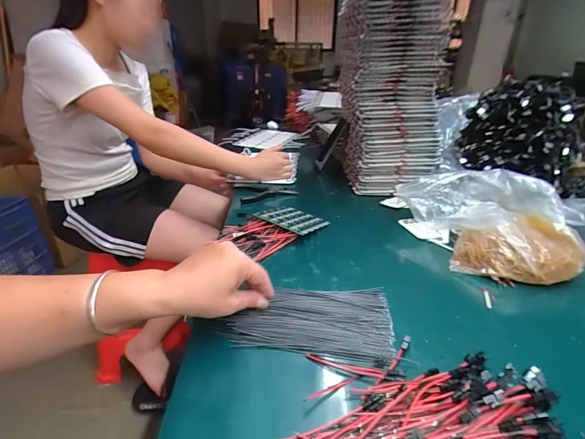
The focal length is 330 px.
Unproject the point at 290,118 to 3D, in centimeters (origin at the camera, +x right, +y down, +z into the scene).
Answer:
(-0.7, -45.5, 150.0)

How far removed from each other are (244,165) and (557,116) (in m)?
0.722

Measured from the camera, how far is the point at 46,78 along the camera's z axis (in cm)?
70.5

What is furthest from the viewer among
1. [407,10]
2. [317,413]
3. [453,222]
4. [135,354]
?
[135,354]

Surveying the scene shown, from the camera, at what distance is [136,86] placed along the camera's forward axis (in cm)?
91.9

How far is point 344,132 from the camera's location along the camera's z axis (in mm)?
1001

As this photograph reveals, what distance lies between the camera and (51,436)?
1034 millimetres

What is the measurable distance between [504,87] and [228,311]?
2.731ft

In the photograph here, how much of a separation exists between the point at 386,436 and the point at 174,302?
225 mm

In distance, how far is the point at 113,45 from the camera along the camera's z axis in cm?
81.6

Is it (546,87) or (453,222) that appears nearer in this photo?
(453,222)

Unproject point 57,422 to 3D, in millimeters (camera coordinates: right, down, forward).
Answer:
(-750, 646, 1060)

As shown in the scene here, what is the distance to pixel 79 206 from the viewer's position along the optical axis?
2.926ft

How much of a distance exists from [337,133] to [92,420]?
1.188m

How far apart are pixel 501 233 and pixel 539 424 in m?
0.323

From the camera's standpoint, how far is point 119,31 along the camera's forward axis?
87.7cm

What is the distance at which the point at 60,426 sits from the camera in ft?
3.453

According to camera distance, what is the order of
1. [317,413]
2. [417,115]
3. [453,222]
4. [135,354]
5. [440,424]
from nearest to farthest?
[440,424], [317,413], [453,222], [417,115], [135,354]

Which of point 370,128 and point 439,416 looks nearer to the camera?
point 439,416

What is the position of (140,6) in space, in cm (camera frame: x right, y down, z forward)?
(-36.0, -50.5, 78.8)

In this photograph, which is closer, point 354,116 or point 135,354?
point 354,116

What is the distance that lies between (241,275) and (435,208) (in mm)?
451

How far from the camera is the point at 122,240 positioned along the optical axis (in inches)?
35.76
